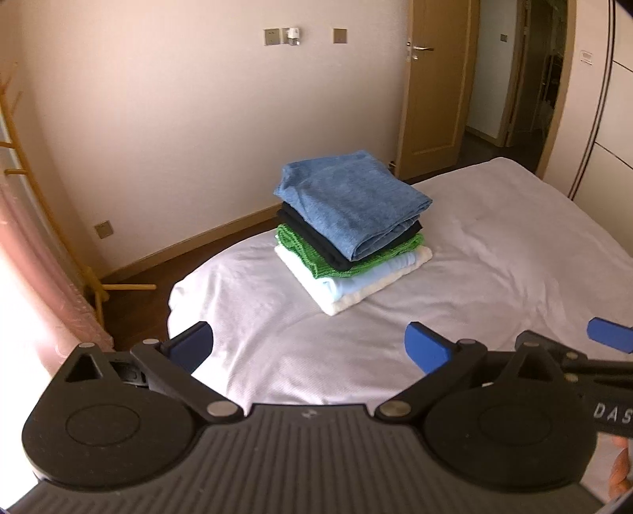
Please report the distance between the lens and the point at (x=234, y=307). Tell me briefly. Answer: Looks like 0.61 m.
What distance separates the point at (x=366, y=76) from the point at (x=180, y=255)? Tell me briefly. Answer: About 1.47 m, straight-line.
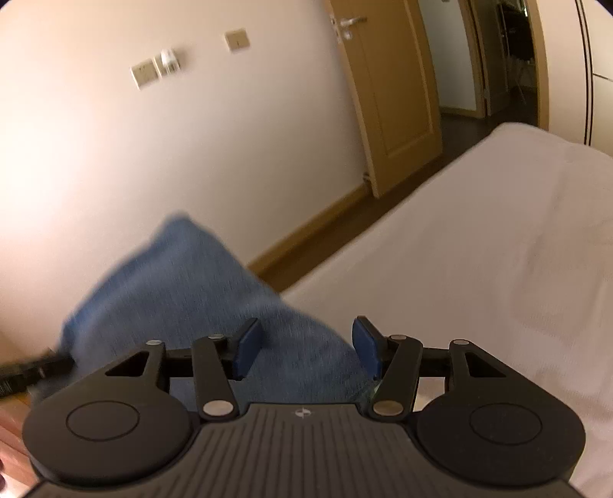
Please report the distance between the lens and the point at (x=455, y=97). Tell me briefly. Answer: Looks like 2.25 m.
What distance separates the point at (x=452, y=479) from the point at (x=382, y=166)? Tell me briefly. Answer: About 1.64 m, straight-line.
